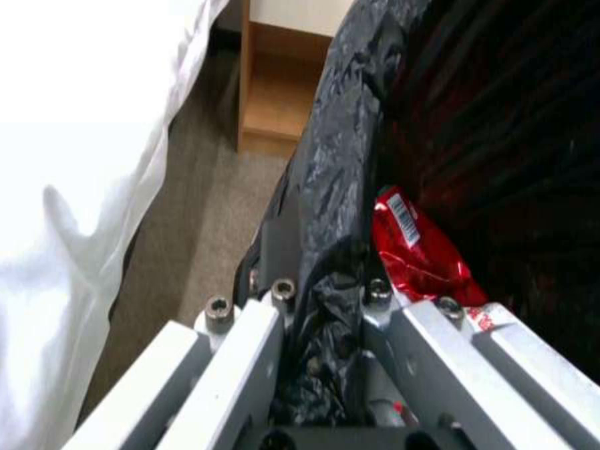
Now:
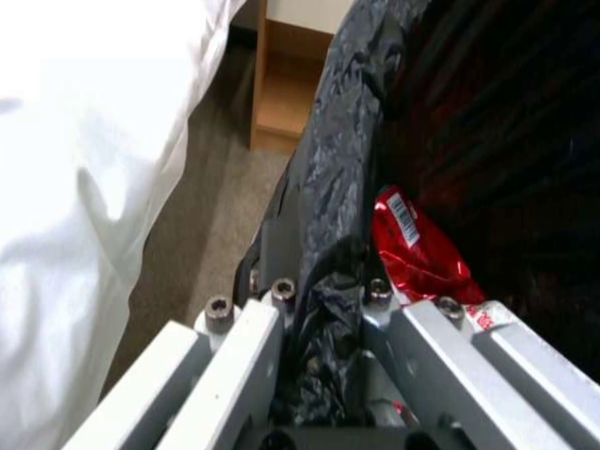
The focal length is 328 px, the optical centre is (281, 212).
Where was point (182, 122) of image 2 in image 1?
[160, 130]
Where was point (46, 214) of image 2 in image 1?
[10, 235]
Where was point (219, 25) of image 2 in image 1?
[198, 30]
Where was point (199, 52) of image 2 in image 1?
[176, 59]
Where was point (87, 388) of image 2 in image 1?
[63, 408]
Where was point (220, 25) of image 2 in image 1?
[199, 30]
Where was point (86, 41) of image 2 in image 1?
[51, 55]
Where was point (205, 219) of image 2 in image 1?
[193, 225]
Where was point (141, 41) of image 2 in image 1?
[112, 52]
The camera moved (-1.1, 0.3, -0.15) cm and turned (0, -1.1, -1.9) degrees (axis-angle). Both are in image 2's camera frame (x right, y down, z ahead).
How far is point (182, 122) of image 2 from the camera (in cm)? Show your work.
Match in image 1: (160, 130)
Lens distortion: small, but non-square pixels can throw off triangulation
Estimated depth ≈ 28.2 cm
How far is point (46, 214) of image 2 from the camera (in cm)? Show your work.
Match in image 1: (10, 235)
Lens distortion: small
Without the rotation = (10, 235) rotated by (0, 1.1, 1.9) degrees = (20, 226)
Disparity in x = 20 − 46 = -26 px
Pixels from centre = 20 − 281 = -261 px
Depth = (focal length × move right − pixels from centre × move ahead) ÷ disparity = (328 × (-1.1) − (-261) × (-0.15)) ÷ (-26) = (-360.8 − 39.15) ÷ (-26) = -399.95 ÷ (-26) = 15.4 cm
